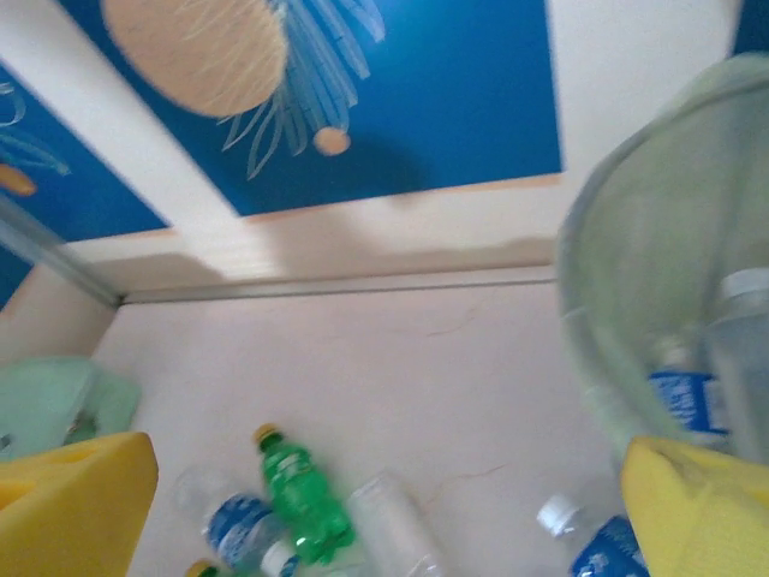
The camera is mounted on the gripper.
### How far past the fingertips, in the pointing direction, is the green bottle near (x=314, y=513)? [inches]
9.0 inches

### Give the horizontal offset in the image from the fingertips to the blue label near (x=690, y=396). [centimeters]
right by 22.1 centimeters

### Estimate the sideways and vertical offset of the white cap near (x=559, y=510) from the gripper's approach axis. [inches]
right by 5.5 inches, then down by 10.1 inches

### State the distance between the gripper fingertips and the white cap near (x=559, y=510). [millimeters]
349 millimeters

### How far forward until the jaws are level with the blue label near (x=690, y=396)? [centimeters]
20.3 centimeters

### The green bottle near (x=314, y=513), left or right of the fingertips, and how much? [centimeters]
left by 6.7 centimeters

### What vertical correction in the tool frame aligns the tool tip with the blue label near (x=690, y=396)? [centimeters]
down by 15.1 centimeters

